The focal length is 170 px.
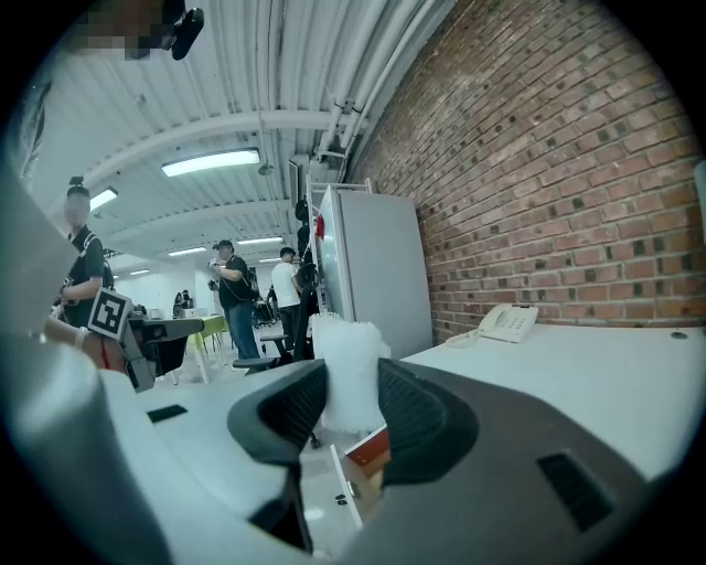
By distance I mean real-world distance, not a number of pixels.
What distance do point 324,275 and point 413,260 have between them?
0.579 metres

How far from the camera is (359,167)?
5.804ft

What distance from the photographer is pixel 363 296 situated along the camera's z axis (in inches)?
31.71

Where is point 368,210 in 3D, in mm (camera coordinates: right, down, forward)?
(85, -371, 853)

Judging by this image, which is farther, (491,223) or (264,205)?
(264,205)

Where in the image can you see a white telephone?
[509, 320]

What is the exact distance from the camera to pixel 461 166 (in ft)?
2.144

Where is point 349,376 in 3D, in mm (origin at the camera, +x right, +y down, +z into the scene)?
(-3, 63, 100)

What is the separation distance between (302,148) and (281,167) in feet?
1.544

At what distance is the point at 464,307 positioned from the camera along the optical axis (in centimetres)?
77.5

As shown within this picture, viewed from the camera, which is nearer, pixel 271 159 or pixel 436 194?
pixel 436 194

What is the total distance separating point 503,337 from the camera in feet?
1.335

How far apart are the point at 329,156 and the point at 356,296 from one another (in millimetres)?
1883

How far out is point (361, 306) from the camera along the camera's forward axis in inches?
31.43

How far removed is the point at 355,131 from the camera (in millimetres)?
1298

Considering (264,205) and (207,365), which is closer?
(207,365)

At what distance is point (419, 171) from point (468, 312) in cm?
90.6

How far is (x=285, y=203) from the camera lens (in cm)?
294.4
